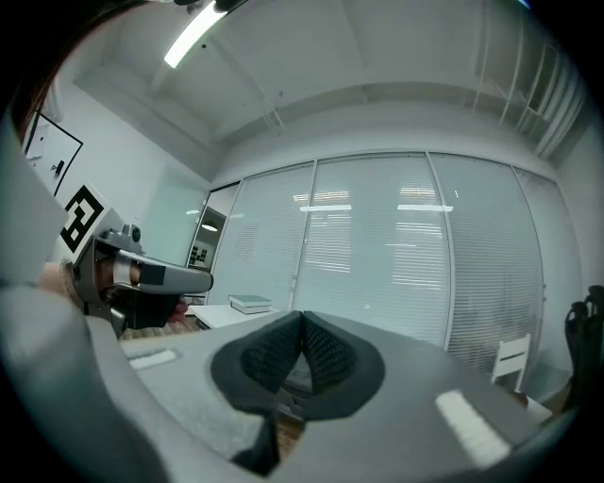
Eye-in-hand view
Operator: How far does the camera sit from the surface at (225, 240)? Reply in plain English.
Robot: In this image, the depth of the surface at (225, 240) is roughly 1.622 metres.
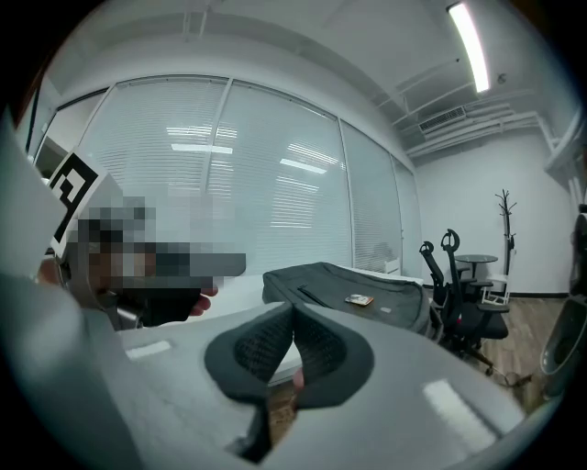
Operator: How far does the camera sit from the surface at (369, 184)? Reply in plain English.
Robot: In this image, the depth of the surface at (369, 184) is roughly 1.316 metres.
